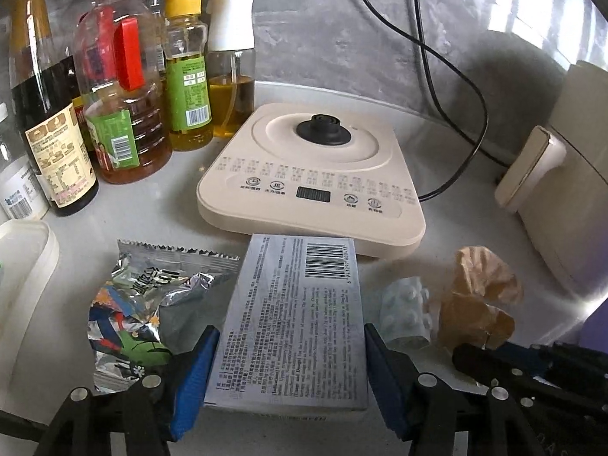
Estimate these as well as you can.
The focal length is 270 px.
<question>Which is horizontally closer to the right edge of the image, the foil snack wrapper or the barcode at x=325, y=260?</question>
<answer>the barcode</answer>
<question>If someone behind the camera can't find the barcode, should I say check to the right or left of the foil snack wrapper?</question>
<answer>right</answer>
